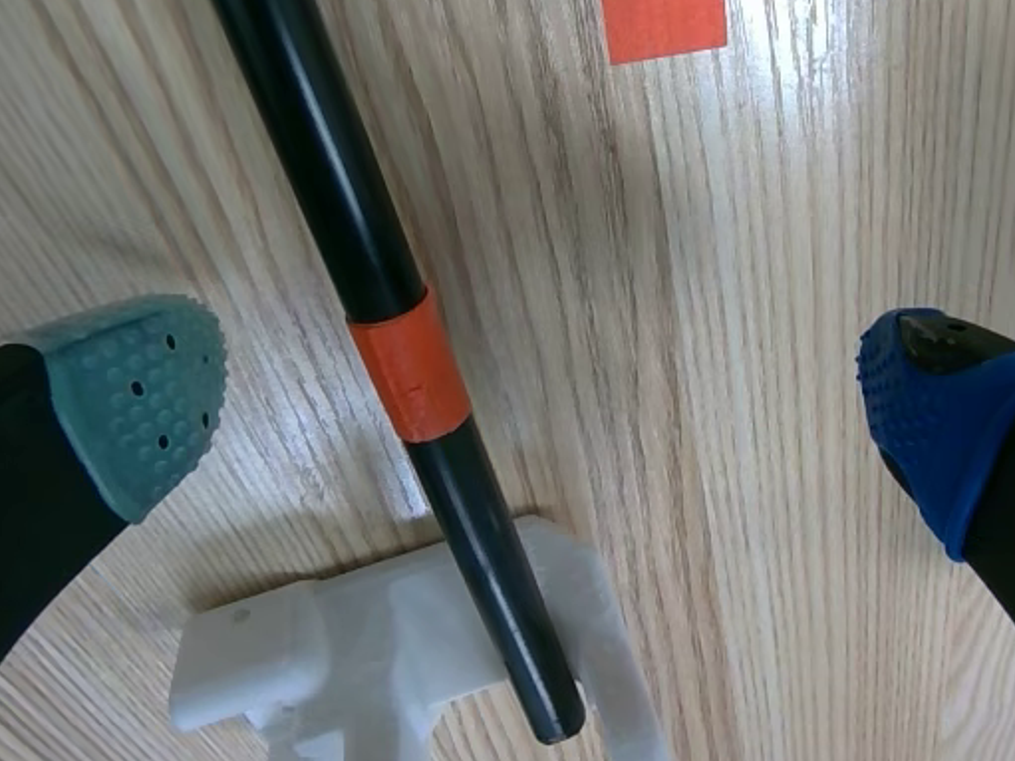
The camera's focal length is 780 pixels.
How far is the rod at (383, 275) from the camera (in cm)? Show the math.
Physical size ≈ 1.1 cm
Opposite edges: (338, 294), (416, 263)
Size in the image = √((416 − 338)² + (294 − 263)²) = 84 px
Distance = focal length × physical size ÷ size in the image = 780 × 1.1 ÷ 84 = 10.2 cm
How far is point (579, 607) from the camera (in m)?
0.157
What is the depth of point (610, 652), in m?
0.151
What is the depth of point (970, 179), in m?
0.158
